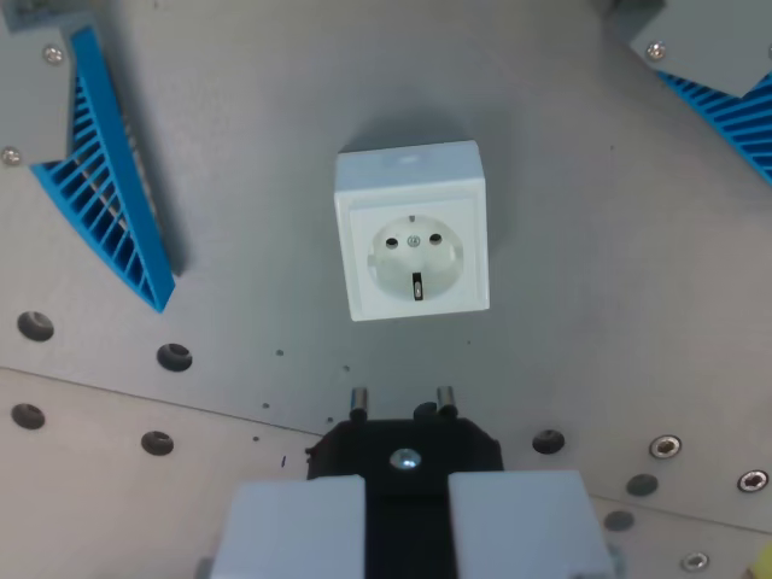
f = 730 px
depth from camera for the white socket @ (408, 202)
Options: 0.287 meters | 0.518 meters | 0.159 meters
0.287 meters
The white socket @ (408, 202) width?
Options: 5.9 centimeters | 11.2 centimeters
5.9 centimeters
